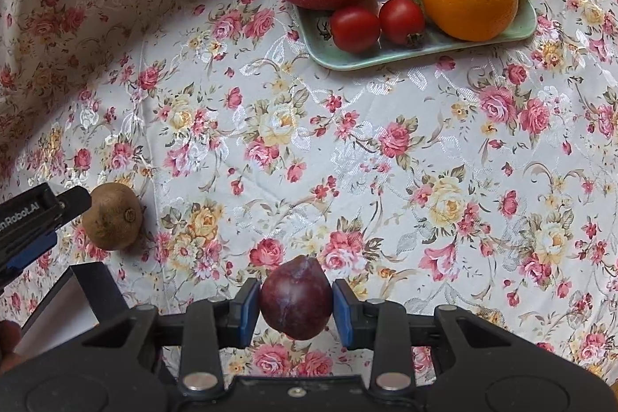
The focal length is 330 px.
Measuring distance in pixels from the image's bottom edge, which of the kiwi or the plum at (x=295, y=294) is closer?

the plum

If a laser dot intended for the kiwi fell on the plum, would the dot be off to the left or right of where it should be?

right

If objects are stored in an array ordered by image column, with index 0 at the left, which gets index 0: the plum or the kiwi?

the kiwi

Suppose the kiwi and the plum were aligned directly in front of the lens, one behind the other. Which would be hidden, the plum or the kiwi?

the kiwi

